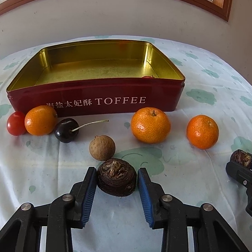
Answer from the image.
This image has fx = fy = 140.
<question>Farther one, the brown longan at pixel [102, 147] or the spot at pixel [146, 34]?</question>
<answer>The spot at pixel [146, 34]</answer>
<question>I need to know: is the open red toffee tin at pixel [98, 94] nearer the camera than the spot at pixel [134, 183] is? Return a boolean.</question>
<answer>False</answer>
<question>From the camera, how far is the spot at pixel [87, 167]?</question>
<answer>12.8 cm</answer>
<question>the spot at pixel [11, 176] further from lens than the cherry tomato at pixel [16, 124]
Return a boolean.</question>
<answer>False</answer>
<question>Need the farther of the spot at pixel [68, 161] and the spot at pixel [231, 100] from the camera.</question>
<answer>The spot at pixel [231, 100]</answer>
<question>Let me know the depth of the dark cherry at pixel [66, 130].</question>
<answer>13.2 cm</answer>
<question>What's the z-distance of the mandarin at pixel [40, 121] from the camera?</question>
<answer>12.7 cm</answer>
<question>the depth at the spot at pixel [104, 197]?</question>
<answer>11.0 cm</answer>
